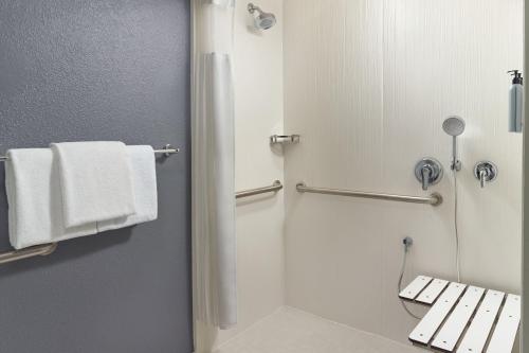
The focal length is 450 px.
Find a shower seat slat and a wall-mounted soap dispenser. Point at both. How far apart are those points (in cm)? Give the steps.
Shower seat slat: pixel (458, 320), depth ≈ 184.3 cm
Wall-mounted soap dispenser: pixel (516, 102), depth ≈ 178.2 cm
Gap across the image ≈ 89.9 cm
Depth gap = 184.3 − 178.2 = 6.1 cm
Distance = √(gap across the image² + depth gap²) = √(89.9² + 6.1²) = 90.1 cm
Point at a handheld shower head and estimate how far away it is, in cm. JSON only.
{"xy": [454, 131], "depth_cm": 214.7}
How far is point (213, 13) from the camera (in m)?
2.169
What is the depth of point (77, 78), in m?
1.836
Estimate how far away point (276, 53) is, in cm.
281.8
